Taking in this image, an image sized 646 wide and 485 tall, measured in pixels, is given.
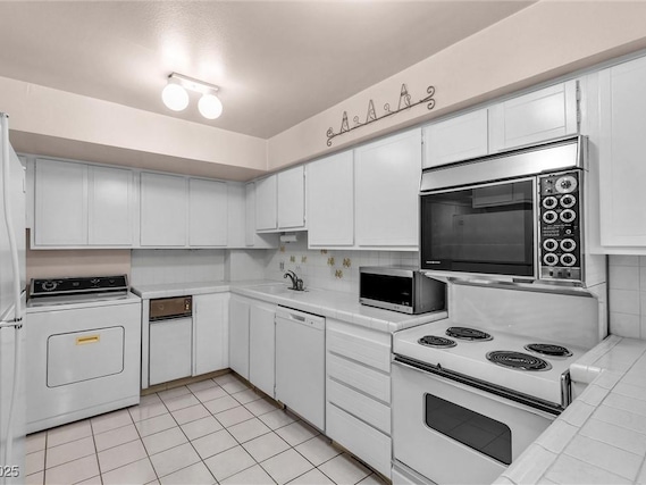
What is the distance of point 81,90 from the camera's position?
2.34 meters

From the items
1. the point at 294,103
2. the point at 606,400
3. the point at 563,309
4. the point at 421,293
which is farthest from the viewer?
the point at 294,103

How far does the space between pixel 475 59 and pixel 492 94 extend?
208mm

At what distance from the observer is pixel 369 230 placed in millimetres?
2441

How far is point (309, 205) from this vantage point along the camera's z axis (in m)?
3.02

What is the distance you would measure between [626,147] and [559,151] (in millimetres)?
220

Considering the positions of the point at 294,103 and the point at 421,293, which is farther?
the point at 294,103

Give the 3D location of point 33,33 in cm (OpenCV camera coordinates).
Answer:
(-148, -107, 175)

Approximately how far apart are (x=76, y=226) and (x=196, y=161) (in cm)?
117

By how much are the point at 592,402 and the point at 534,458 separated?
0.42m

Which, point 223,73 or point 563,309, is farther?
point 223,73

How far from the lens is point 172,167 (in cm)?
327

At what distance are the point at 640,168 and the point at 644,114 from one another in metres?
0.21

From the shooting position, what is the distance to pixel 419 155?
2105 mm

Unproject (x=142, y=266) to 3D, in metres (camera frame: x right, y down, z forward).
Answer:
(-1.88, 0.25, 3.58)

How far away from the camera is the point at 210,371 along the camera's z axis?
3419 mm

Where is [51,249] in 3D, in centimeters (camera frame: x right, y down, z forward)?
(-230, 6, 291)

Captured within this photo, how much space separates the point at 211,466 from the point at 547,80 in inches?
109

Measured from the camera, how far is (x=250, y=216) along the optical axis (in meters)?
3.90

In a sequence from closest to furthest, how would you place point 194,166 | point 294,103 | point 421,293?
1. point 421,293
2. point 294,103
3. point 194,166

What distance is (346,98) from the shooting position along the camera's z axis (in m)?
2.54

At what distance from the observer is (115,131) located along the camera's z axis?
2572mm

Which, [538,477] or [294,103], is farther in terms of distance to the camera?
[294,103]
